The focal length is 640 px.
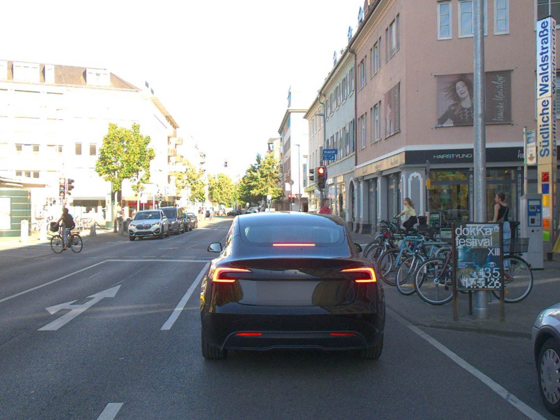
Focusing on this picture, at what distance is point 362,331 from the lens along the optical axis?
5.77m

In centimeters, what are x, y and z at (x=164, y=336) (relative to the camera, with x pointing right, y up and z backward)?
(-137, -143, -752)

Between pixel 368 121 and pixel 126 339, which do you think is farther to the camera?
pixel 368 121

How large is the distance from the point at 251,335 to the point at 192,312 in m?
3.97

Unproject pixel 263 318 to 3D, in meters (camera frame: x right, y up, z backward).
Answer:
(-0.14, -0.93, -5.71)

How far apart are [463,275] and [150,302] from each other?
4889 millimetres

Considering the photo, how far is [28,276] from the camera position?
15.2 meters

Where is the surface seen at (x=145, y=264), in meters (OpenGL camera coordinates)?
(-3.76, -1.44, -17.69)

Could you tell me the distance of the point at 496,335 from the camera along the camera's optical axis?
7.71m

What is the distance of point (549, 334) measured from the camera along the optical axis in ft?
16.6

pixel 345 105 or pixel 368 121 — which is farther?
pixel 345 105

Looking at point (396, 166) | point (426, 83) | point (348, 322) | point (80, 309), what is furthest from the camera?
point (396, 166)

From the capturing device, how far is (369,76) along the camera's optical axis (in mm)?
35559

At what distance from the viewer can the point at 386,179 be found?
107 feet

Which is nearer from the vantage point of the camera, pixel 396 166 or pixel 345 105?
pixel 396 166

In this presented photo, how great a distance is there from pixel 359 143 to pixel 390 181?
7136 millimetres

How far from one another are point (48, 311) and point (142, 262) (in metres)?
8.79

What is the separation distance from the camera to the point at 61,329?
790 centimetres

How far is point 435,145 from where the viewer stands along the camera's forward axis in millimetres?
27036

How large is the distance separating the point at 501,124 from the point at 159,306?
2034cm

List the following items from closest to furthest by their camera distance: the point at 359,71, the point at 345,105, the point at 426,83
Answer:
the point at 426,83
the point at 359,71
the point at 345,105

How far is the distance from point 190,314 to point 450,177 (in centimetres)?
2560

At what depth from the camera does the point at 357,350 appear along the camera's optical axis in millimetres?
5833
